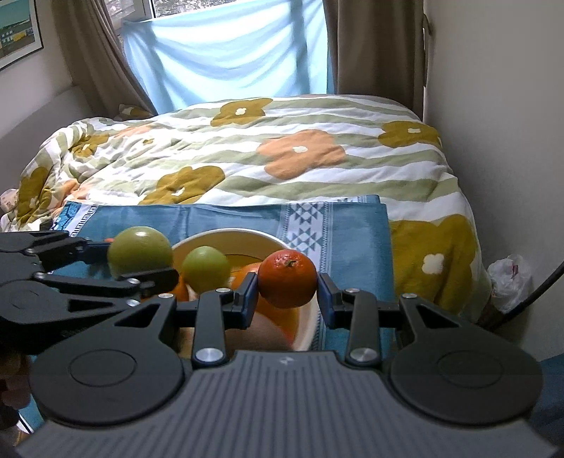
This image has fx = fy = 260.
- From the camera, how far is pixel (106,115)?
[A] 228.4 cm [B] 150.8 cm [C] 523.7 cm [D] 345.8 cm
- B
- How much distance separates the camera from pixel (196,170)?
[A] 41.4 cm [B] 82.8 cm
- B
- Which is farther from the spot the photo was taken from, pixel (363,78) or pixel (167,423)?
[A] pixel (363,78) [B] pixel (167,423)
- A
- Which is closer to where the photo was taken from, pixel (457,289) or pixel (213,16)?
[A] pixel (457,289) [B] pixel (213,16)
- A
